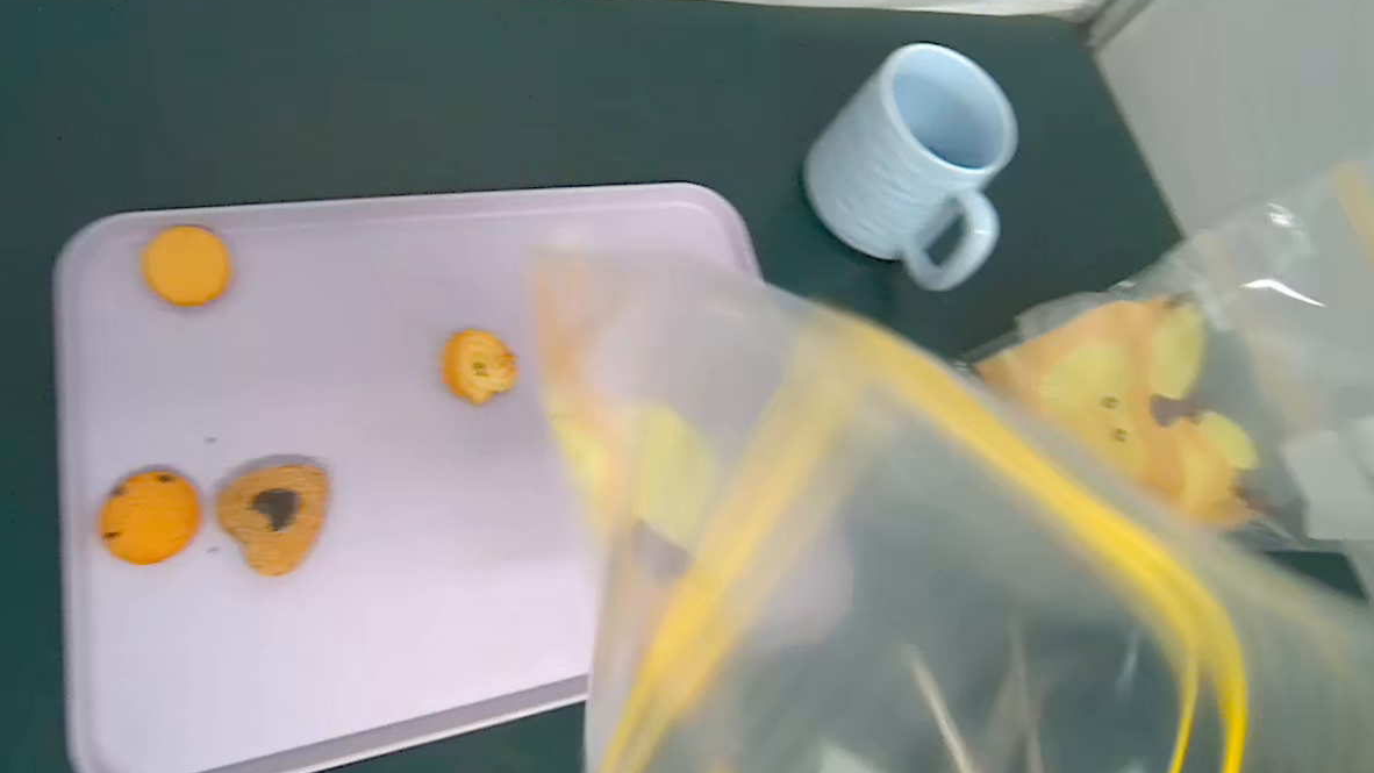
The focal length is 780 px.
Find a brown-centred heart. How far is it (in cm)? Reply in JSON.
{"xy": [272, 514], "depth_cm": 36.9}
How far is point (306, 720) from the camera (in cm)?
35.0
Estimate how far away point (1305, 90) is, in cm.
59.1
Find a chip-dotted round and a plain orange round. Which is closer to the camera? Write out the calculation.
Chip-dotted round: at (150, 516), depth ≈ 35.8 cm
Plain orange round: at (185, 264), depth ≈ 40.4 cm
Compare the depths: 35.8 < 40.4
Closer: chip-dotted round
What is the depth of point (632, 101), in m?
0.529
